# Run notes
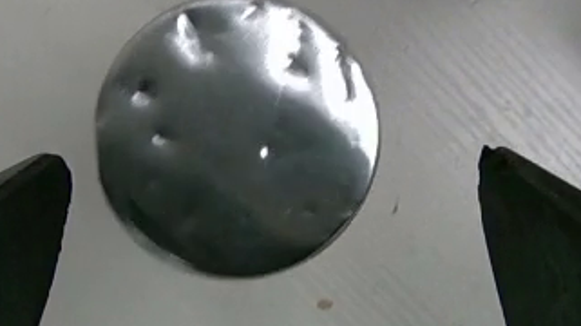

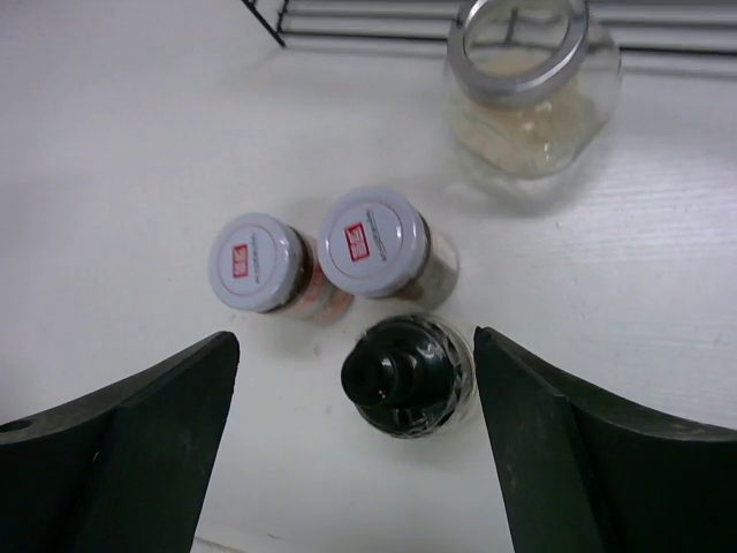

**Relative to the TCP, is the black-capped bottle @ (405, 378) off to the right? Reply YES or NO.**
YES

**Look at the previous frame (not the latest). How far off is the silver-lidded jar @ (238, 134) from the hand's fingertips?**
Looks like 15 millimetres.

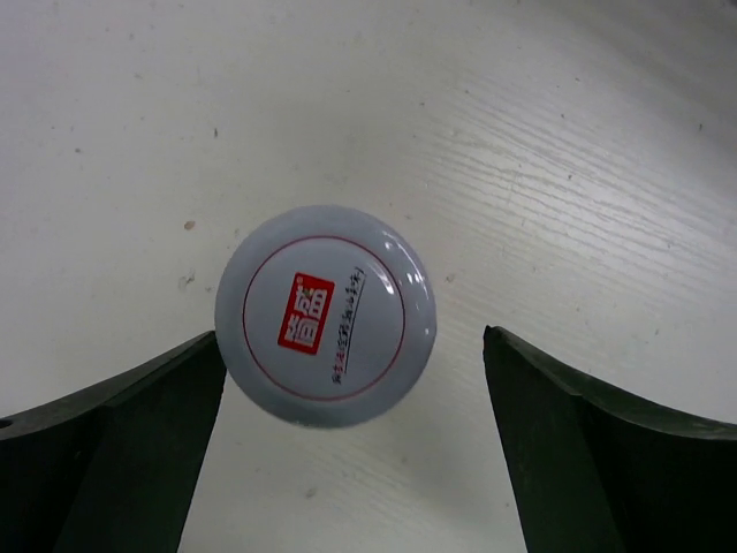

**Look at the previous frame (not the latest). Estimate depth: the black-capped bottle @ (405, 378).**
192 millimetres or so.

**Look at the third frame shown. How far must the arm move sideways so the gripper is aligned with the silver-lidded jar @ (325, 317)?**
That's 7 millimetres left.

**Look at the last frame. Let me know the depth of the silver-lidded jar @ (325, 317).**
The silver-lidded jar @ (325, 317) sits about 122 millimetres away.

